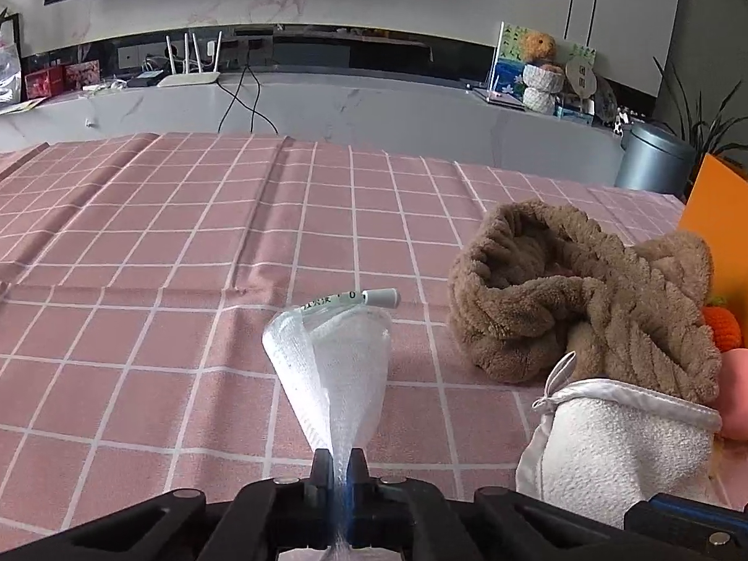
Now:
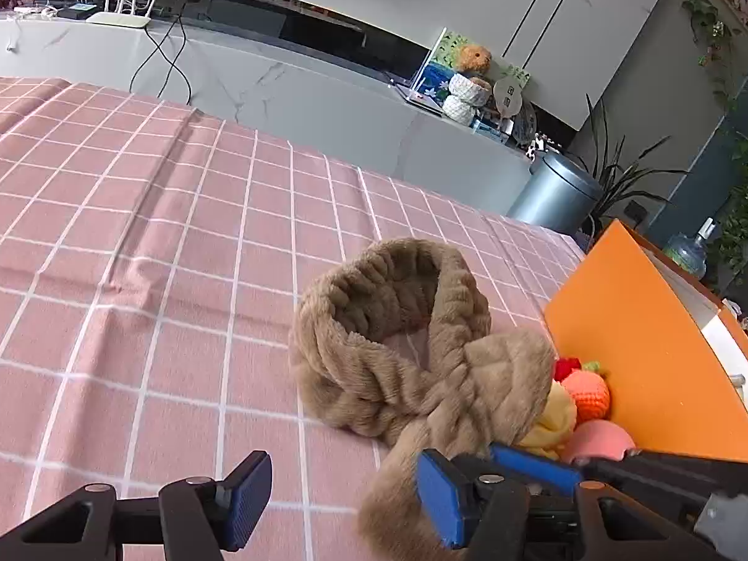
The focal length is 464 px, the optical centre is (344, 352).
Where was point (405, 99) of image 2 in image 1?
[486, 101]
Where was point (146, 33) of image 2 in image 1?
[219, 86]
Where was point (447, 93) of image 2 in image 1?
[524, 86]
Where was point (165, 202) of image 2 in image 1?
[275, 215]
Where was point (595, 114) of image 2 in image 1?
[667, 75]
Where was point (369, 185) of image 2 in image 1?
[469, 174]
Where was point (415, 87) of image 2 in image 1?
[491, 87]
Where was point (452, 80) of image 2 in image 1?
[525, 72]
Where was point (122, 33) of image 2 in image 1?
[195, 91]
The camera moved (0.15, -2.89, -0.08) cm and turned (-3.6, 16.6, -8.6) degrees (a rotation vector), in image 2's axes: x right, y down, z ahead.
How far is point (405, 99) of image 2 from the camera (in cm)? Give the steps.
In image 1: (486, 101)
Lens distortion: too large to triangulate
Depth by eye ≈ 136.3 cm
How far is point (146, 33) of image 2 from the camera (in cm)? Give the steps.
In image 1: (219, 86)
Lens distortion: too large to triangulate
Depth by eye ≈ 101.9 cm
